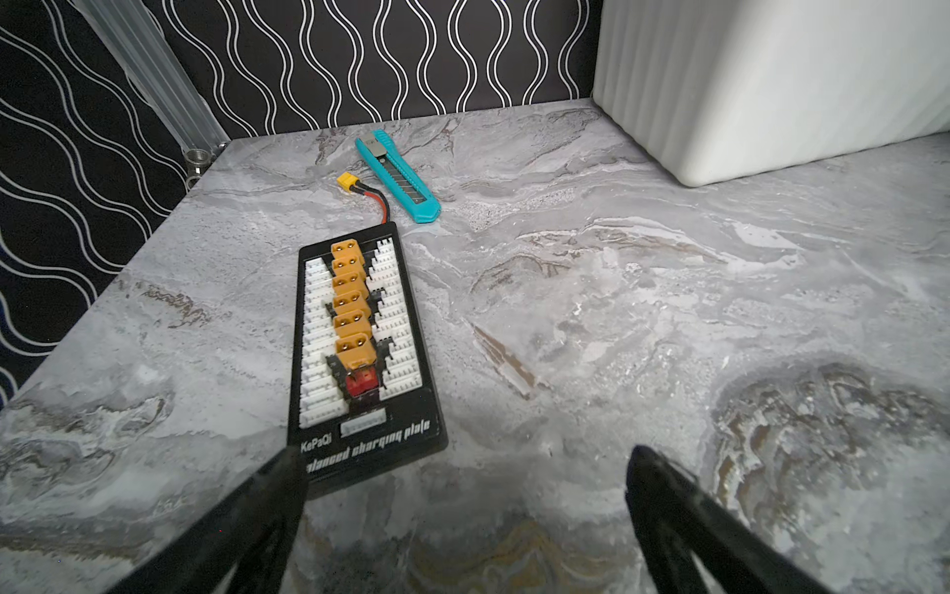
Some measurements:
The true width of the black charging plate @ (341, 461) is 68 mm.
